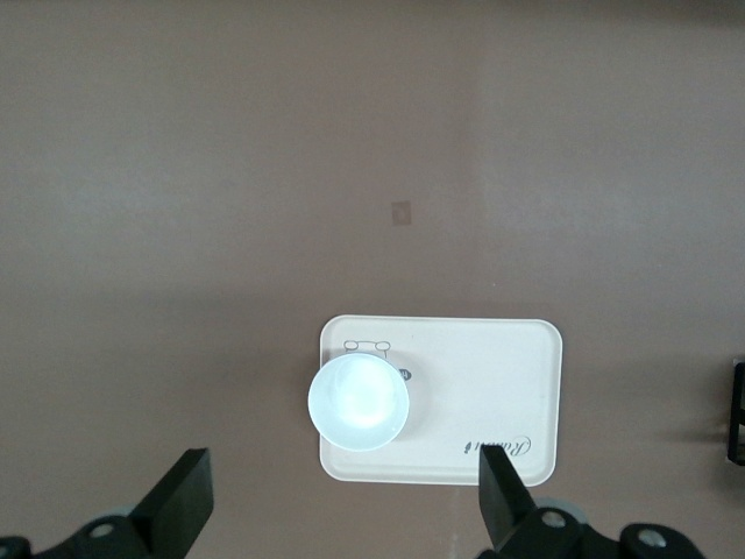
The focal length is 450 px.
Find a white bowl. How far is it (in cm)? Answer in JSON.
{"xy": [357, 396], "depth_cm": 57.1}
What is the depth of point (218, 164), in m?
0.570
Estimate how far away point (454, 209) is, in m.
0.565
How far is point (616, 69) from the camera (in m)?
0.543
